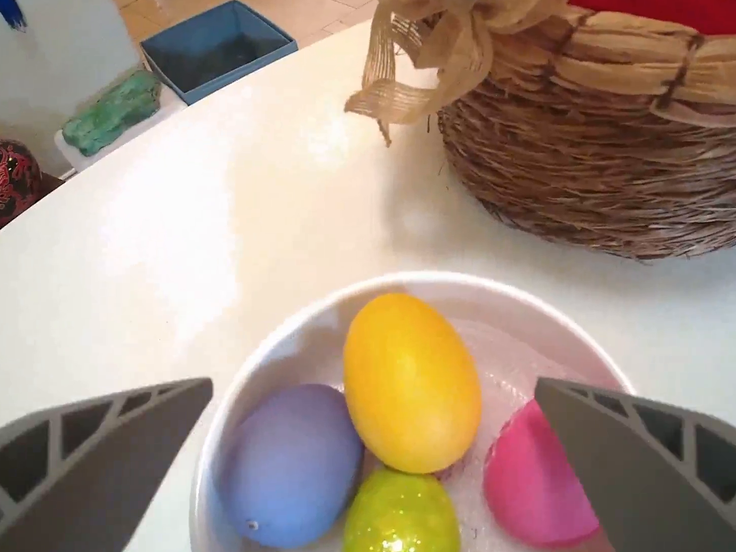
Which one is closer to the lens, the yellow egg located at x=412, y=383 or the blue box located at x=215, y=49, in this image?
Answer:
yellow egg
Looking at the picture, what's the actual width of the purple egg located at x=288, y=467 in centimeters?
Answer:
3.9
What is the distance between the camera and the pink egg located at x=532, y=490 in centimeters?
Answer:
13.2
